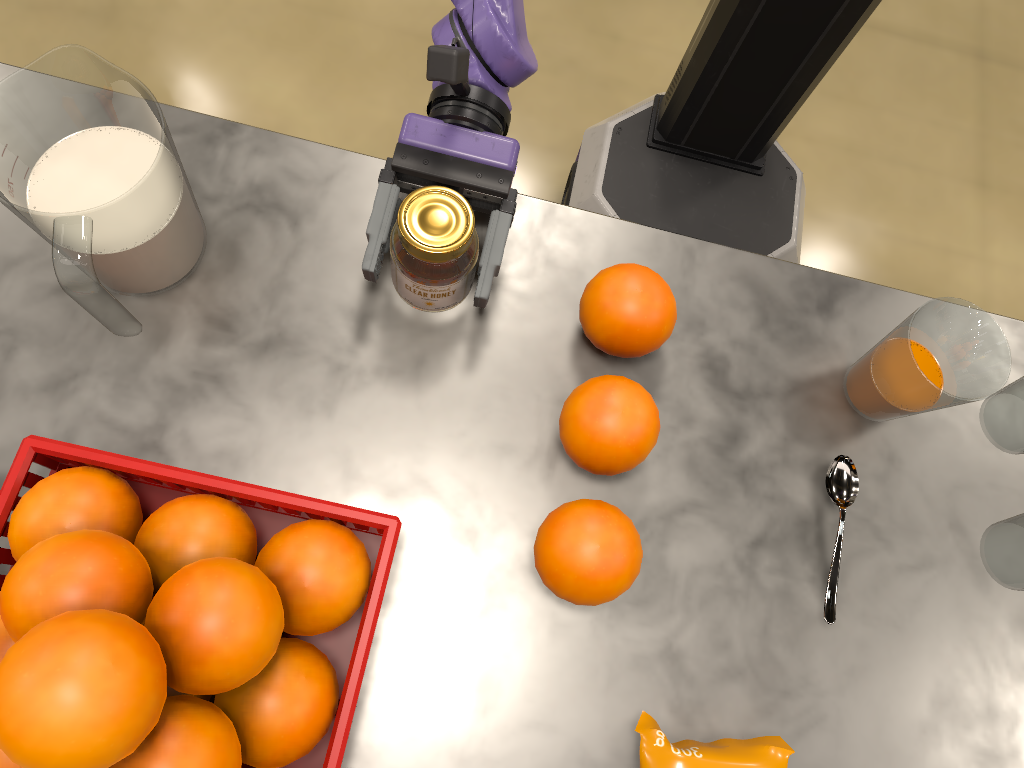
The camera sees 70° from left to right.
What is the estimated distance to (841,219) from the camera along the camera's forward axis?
1.810 metres

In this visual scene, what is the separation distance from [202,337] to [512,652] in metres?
0.350

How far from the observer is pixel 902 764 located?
568mm

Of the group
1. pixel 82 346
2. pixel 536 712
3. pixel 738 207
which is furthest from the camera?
pixel 738 207

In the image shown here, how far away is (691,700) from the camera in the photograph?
56.2cm

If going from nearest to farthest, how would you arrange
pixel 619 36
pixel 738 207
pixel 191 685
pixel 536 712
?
pixel 191 685
pixel 536 712
pixel 738 207
pixel 619 36

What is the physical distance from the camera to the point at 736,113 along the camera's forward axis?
1375mm

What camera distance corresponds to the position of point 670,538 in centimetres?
59.8

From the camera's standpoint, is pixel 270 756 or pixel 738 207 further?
pixel 738 207

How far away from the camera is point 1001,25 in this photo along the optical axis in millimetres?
2081

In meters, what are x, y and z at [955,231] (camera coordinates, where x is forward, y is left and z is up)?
(1.844, -1.108, 0.381)

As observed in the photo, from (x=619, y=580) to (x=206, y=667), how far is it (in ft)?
0.881

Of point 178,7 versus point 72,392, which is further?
point 178,7

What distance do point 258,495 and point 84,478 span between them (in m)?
0.111

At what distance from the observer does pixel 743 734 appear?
559 mm

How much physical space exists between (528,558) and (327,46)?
1.588m

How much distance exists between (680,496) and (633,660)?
0.135m

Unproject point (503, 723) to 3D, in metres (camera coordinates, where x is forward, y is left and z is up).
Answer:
(0.540, 0.006, -0.248)

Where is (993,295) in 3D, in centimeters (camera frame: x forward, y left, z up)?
(180.0, -117.4, 21.6)

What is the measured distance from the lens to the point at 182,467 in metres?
0.565

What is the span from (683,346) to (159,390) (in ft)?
1.430

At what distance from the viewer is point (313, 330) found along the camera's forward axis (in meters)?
0.612

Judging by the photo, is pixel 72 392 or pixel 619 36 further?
pixel 619 36
